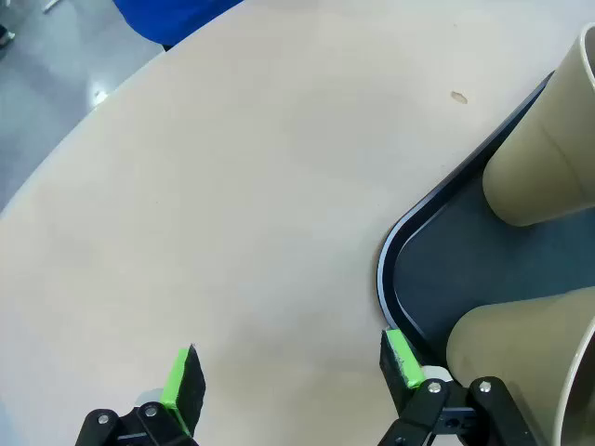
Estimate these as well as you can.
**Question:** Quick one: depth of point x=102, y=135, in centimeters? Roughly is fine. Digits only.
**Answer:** 29

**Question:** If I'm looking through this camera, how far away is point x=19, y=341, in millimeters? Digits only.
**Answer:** 263

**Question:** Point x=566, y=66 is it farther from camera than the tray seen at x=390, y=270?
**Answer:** no

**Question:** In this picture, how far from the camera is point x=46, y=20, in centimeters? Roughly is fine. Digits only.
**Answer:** 166

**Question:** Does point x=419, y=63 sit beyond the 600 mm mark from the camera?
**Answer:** no

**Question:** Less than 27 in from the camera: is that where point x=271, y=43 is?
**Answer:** yes

